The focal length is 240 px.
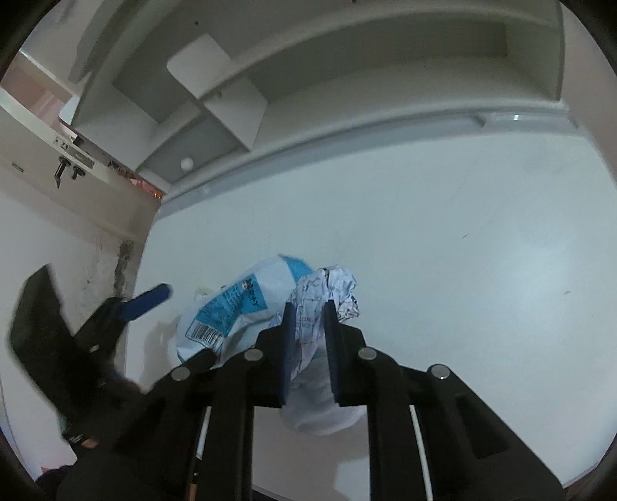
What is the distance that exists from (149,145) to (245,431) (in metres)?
0.565

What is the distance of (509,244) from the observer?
13.5 centimetres

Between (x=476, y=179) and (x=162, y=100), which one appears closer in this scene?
(x=476, y=179)

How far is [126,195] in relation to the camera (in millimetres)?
576

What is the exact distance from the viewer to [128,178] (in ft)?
1.863

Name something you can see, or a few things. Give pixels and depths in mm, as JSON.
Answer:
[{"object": "desk", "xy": [482, 238], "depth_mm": 149}]

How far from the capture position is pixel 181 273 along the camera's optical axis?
0.313 metres

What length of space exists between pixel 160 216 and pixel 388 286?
0.481 m

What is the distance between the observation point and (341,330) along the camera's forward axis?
10.3 centimetres

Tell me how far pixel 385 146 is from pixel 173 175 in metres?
0.440

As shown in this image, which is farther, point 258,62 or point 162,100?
point 162,100

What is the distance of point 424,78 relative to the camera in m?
0.231

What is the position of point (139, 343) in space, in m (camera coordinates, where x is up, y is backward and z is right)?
(-0.165, -0.323, -0.310)

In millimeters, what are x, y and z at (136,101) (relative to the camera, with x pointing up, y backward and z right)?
(359, -357, -412)

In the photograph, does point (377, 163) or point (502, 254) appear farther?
point (377, 163)

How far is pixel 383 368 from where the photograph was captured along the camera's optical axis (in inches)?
3.02

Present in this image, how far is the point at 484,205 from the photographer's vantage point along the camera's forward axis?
15.5 centimetres

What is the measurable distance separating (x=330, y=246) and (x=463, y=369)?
0.152 m
